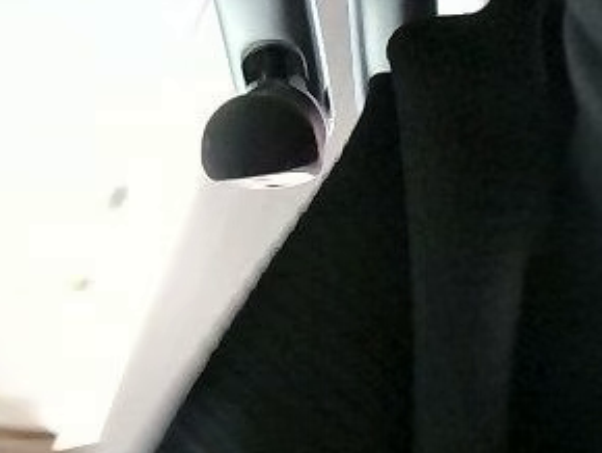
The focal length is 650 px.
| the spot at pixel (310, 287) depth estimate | 2.6 in |
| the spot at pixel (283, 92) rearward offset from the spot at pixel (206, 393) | 3.1 in |
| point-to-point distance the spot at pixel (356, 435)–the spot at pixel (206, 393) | 0.6 in |
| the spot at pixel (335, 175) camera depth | 3.0 in |
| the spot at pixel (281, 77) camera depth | 5.6 in |
